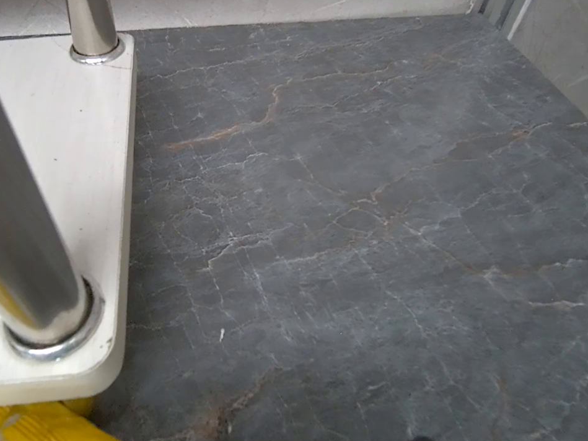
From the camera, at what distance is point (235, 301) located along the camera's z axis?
0.675ft

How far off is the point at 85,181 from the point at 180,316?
7.7 centimetres

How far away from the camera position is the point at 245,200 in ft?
0.816

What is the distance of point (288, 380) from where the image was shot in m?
0.186

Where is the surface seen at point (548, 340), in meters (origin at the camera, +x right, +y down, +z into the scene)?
(0.110, 0.051, 0.220)

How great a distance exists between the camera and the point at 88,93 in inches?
7.60

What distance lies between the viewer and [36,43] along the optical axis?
21.8cm

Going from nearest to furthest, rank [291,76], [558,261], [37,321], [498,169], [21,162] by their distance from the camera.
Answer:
[21,162] < [37,321] < [558,261] < [498,169] < [291,76]

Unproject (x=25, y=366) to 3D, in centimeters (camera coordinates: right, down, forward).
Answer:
(-8.0, 4.1, 11.0)

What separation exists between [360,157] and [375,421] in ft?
0.513

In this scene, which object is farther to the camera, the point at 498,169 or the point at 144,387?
the point at 498,169

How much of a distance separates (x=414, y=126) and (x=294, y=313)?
16.9 cm

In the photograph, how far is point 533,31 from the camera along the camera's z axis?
0.451m

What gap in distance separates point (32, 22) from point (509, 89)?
41.9 centimetres

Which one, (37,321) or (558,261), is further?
(558,261)

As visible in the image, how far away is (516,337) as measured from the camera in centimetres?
21.9

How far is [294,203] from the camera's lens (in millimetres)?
253

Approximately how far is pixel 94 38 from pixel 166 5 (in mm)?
208

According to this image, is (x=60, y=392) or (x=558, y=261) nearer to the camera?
(x=60, y=392)

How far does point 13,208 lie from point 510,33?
0.495 m

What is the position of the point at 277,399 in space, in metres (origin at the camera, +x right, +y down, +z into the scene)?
(-0.009, 0.071, 0.180)

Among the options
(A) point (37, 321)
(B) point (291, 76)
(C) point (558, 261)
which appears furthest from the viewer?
(B) point (291, 76)

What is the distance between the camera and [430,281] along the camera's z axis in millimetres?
232
